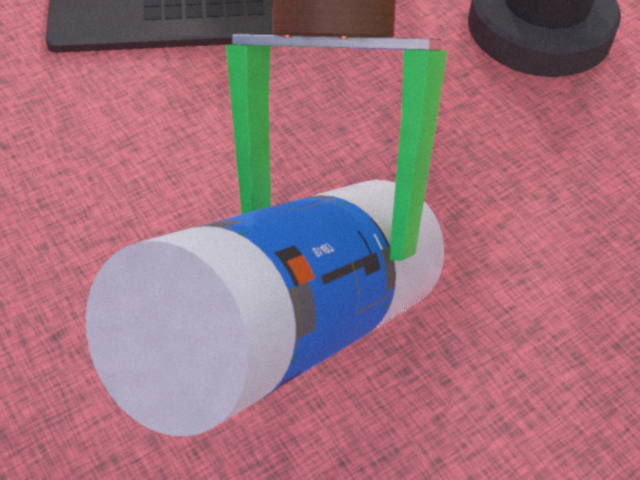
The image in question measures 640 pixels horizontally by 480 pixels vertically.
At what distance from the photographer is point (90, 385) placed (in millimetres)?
632

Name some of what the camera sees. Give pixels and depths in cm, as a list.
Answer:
- bottle [250,303]: 39.2 cm

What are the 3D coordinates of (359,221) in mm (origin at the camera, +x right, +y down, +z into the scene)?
(22, -10, 508)

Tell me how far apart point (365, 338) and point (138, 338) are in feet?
0.910

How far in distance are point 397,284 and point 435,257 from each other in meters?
0.060

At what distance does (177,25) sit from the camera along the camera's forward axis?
0.850 metres

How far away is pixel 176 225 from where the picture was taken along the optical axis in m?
0.721

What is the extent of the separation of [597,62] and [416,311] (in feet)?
1.076

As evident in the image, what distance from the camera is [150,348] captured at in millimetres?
410

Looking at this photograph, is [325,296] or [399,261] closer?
[325,296]

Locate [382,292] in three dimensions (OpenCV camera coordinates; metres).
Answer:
(0.034, 0.029, 0.506)

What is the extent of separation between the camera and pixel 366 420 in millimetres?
624

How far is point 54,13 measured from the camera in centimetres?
85.3

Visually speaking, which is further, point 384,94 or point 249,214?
point 384,94

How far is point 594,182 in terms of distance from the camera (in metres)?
0.767

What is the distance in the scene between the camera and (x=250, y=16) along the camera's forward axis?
86.2 centimetres

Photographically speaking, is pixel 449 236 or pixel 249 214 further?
pixel 449 236

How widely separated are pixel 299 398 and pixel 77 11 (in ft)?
1.451
